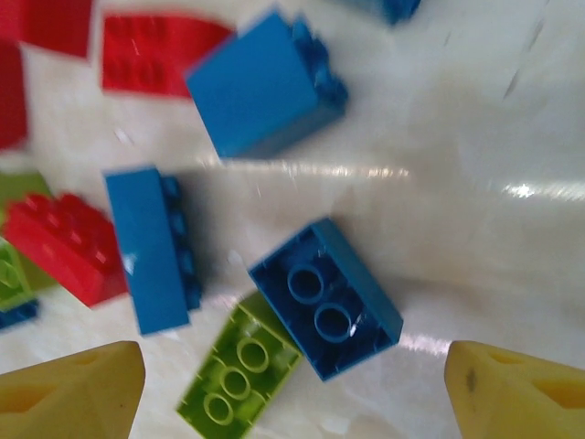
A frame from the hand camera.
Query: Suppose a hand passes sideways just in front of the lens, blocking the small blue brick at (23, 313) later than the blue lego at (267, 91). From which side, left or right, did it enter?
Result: right
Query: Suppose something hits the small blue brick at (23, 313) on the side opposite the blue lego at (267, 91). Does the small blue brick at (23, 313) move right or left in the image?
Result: right
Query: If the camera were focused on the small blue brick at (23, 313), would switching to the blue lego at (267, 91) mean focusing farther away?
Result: no
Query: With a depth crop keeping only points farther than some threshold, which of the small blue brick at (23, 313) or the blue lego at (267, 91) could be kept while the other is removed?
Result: the small blue brick
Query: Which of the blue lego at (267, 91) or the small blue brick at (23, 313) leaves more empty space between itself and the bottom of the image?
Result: the blue lego
